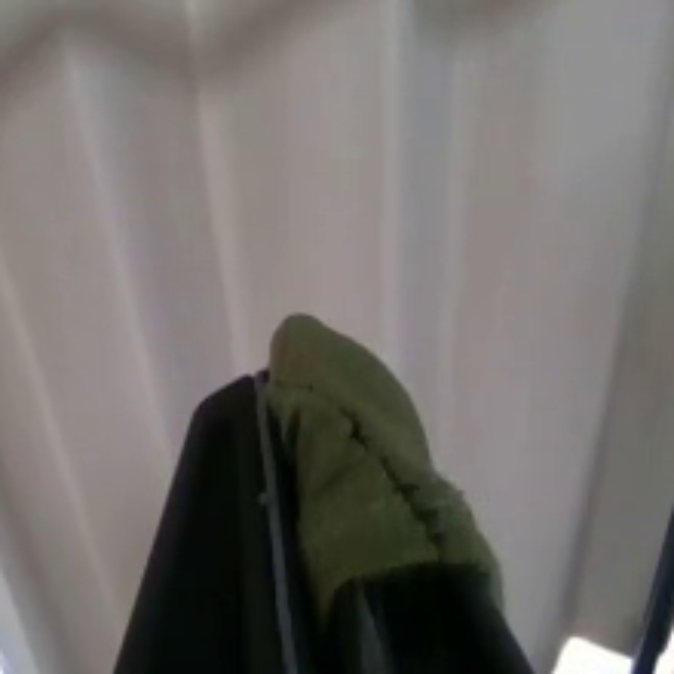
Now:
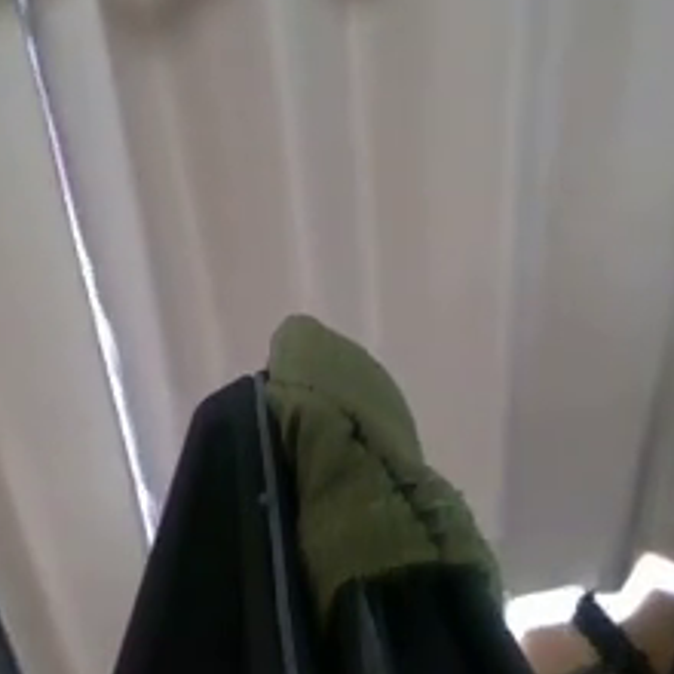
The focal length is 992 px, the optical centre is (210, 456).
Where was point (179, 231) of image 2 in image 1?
[1, 350]
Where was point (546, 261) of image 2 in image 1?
[450, 367]
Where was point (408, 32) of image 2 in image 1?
[267, 122]
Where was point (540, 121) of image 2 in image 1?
[435, 217]
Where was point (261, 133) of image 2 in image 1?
[91, 240]
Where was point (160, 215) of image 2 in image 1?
out of view
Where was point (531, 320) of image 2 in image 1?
[435, 429]
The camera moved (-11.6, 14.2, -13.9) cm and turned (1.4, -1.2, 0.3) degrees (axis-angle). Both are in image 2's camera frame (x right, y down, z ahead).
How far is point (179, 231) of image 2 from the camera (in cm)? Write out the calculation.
Same point in image 1: (1, 350)
Lens distortion: small
With the camera's turn undone = (1, 350) rotated by (-1.4, 1.2, -0.3) degrees = (23, 376)
Disparity in x = 23 − 179 = -156 px
Pixels from centre = 23 − 210 = -187 px
Depth = (focal length × move right − pixels from centre × move ahead) / disparity = (992 × (-11.6) − (-187) × (-13.9)) / (-156) = (-11507.2 − 2599.3) / (-156) = -14106.5 / (-156) = 90.4 cm
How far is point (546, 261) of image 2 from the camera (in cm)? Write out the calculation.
Same point in image 1: (450, 367)
Lens distortion: small
With the camera's turn undone = (450, 367) rotated by (-1.4, 1.2, -0.3) degrees = (471, 390)
Disparity in y = 390 − 261 = 129 px
Pixels from centre = 390 − 456 = -66 px
Depth = (focal length × move down − pixels from centre × move ahead) / disparity = (992 × 14.2 − (-66) × (-13.9)) / 129 = (14086.4 − 917.4) / 129 = 13169 / 129 = 102.1 cm
